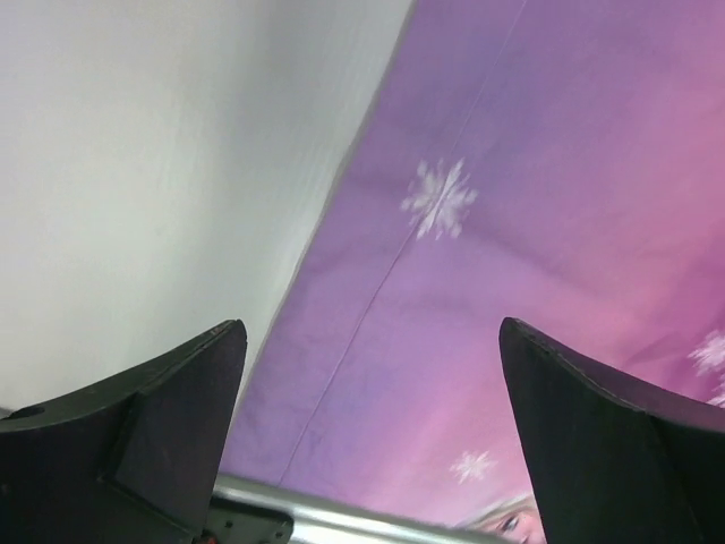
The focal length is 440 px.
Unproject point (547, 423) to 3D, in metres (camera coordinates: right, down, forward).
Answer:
(0.044, 0.037, 0.108)

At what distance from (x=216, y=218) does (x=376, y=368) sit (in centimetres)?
13.7

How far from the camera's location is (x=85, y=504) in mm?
69

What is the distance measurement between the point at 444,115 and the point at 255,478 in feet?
0.924

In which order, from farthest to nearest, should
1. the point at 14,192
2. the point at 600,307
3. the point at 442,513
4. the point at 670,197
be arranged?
the point at 442,513, the point at 600,307, the point at 670,197, the point at 14,192

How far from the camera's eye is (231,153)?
0.226 meters

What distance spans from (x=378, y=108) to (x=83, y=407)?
0.187 metres

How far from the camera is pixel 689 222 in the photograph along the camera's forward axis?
257 millimetres

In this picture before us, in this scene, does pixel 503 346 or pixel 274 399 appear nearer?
pixel 503 346

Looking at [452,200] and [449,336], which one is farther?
[449,336]

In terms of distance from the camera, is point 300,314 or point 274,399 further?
point 274,399

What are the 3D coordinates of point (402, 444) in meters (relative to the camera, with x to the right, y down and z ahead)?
(0.025, 0.125, 0.320)

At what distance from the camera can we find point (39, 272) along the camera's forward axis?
9.73 inches

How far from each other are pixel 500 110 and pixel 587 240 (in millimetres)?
95

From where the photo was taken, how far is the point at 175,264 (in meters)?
0.250

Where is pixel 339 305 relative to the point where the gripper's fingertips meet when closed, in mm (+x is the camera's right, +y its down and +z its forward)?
(-18, 0, 118)

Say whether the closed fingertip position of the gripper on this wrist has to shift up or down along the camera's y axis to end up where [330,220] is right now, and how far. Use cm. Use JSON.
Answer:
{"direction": "up", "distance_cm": 4.8}

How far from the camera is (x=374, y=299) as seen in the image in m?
0.267

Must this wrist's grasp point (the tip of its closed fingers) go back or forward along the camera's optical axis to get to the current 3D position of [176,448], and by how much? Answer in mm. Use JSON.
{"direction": "back", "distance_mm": 51}

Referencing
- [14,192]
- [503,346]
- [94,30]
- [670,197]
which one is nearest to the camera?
[503,346]

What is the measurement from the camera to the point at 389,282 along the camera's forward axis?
10.32 inches

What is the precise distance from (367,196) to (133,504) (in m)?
0.184

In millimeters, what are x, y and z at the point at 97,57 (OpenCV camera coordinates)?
(-126, -100, 203)

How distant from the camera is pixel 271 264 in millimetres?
254

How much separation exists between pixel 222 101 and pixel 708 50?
0.796ft

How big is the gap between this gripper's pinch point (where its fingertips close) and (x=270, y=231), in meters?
0.118

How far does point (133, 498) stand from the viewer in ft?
0.266
